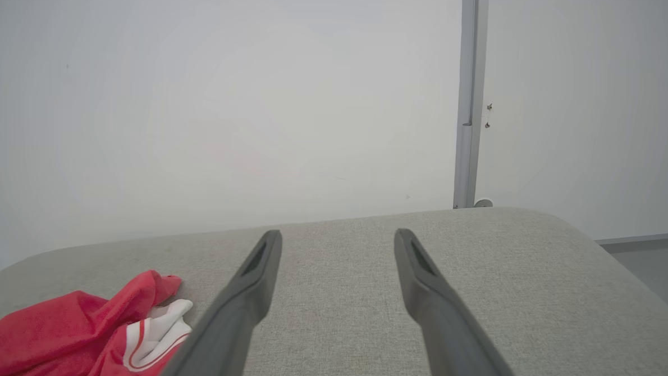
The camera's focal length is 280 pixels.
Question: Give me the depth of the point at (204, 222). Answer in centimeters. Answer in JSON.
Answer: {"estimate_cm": 67.6}

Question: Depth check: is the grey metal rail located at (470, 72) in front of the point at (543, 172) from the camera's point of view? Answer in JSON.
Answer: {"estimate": true}

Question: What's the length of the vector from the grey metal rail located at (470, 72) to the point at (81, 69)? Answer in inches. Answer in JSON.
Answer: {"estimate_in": 31.4}

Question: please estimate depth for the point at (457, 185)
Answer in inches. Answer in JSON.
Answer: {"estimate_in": 25.1}

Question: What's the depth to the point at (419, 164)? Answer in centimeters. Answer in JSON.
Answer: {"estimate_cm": 60.5}

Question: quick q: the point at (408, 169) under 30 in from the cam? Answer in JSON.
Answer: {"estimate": true}

